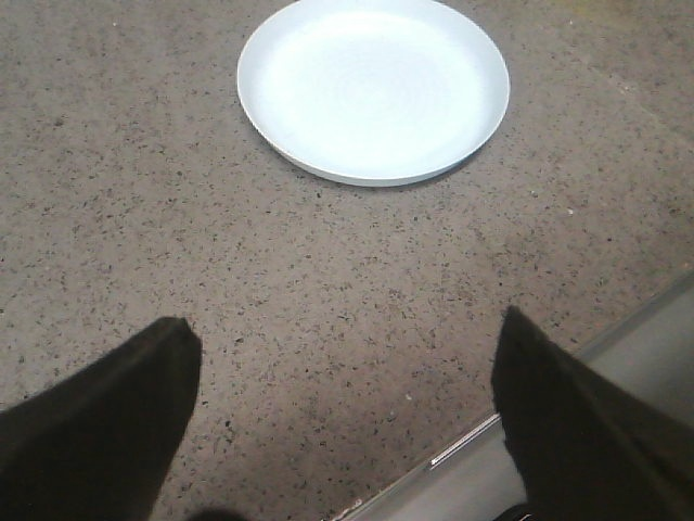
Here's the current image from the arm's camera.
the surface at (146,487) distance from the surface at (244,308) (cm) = 19.9
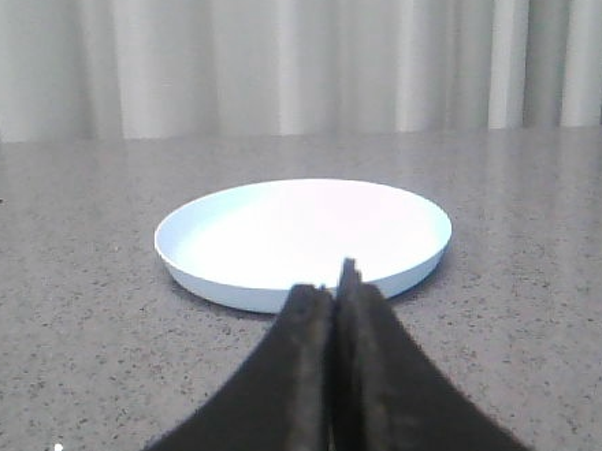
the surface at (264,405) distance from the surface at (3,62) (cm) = 72.5
